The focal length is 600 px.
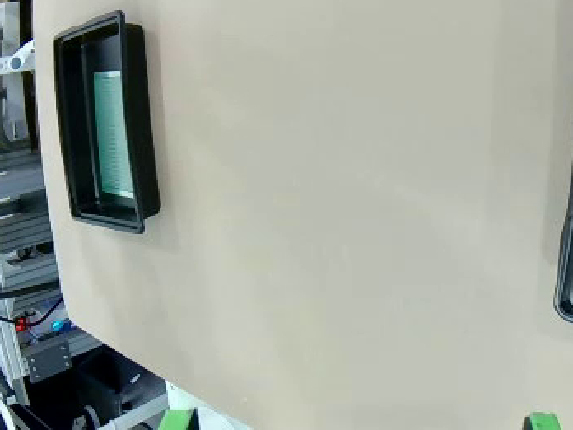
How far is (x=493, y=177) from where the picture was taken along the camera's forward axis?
0.965ft

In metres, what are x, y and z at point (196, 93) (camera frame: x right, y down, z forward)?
(-0.071, -0.095, 0.450)

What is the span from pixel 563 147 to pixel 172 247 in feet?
1.162

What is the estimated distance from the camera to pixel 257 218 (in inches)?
16.94

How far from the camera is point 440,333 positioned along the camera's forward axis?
33.8 centimetres

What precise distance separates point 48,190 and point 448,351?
0.541m

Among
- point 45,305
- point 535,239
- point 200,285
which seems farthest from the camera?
point 45,305

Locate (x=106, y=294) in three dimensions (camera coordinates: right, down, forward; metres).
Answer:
(-0.203, 0.086, 0.636)

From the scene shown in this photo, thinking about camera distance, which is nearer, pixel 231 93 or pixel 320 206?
pixel 320 206

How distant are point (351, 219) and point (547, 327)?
139 mm

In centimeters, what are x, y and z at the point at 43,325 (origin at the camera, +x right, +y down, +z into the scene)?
(-83.0, 35.7, 185.8)

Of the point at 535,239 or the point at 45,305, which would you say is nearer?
the point at 535,239

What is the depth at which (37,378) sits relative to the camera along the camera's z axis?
1.682 meters

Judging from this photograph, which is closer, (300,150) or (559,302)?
(559,302)

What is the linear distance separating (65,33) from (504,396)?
49.0 cm

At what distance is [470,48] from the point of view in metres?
0.288

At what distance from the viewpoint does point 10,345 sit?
63.15 inches

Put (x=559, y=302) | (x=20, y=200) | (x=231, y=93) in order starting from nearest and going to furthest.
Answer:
(x=559, y=302) < (x=231, y=93) < (x=20, y=200)

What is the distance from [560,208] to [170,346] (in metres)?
0.407

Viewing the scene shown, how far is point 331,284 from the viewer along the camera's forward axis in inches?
15.45

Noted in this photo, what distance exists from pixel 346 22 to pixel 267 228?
159 mm

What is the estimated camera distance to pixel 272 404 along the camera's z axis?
46.8 cm

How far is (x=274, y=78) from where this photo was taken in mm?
390
